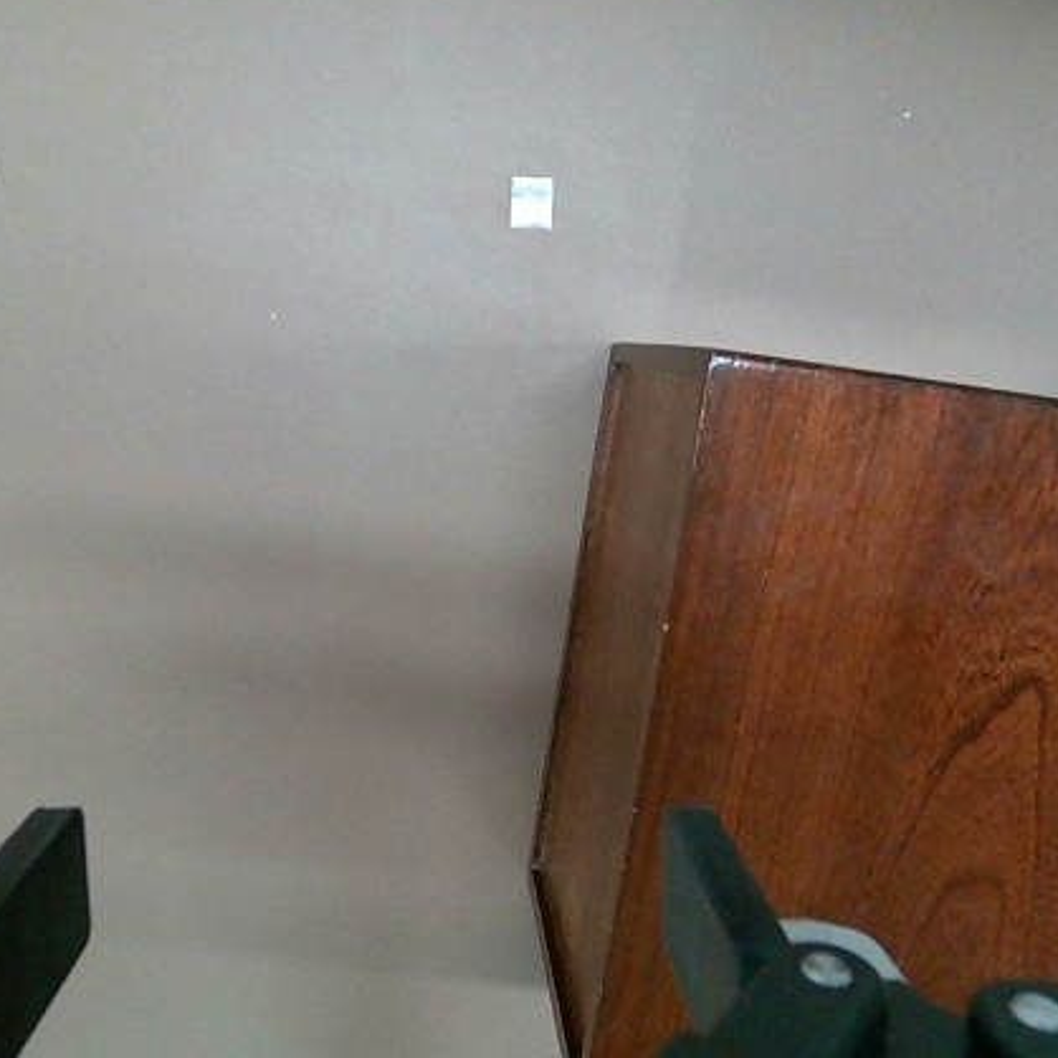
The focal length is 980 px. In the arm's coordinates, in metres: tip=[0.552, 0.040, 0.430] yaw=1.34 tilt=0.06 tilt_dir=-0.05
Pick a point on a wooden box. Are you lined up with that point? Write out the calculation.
Wooden box: pixel (912, 626)
Going straight down, the gripper lands at: (413, 458)
Gap right in the picture ≈ 0.207 m
Gap up in the picture ≈ -0.044 m
Picture right, in the arm's axes = (cos(yaw), sin(yaw)) = (cos(1.34), sin(1.34)) = (0.229, 0.973)
Picture up, in the arm's axes = (-sin(yaw), cos(yaw)) = (-0.973, 0.229)
Move = gap right * picture right + gap up * picture up = 0.207 * (0.229, 0.973) + (-0.044) * (-0.973, 0.229) = (0.090, 0.191) m
New position = tip + move = (0.552, 0.040) + (0.090, 0.191) = (0.642, 0.231) m
Length of the move = sqrt(0.090^2 + 0.191^2) = 0.211 m
Lined up (within 0.02 m)? 0.211 >= 0.02, so no
